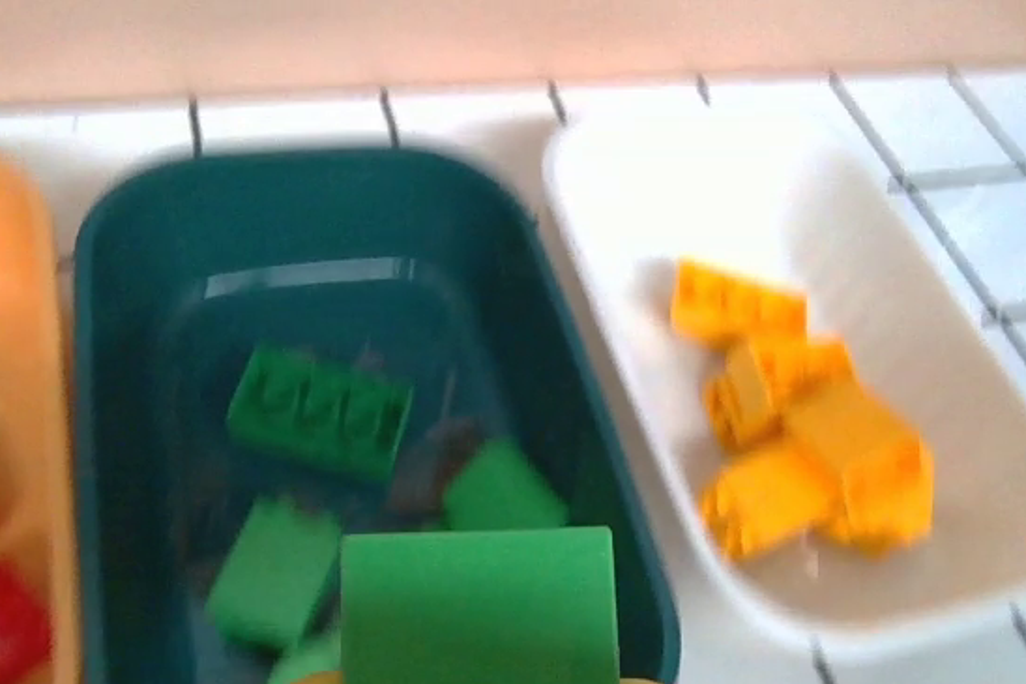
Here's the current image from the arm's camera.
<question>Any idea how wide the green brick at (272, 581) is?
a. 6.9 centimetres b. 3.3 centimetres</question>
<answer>b</answer>
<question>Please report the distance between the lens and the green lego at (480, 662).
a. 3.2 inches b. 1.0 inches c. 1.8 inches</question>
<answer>a</answer>
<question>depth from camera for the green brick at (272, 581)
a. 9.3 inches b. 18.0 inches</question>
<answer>a</answer>
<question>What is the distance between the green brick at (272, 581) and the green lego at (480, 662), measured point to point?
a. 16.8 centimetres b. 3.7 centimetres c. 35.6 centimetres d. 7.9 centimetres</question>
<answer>a</answer>
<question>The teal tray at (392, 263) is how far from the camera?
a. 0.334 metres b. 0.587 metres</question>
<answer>a</answer>
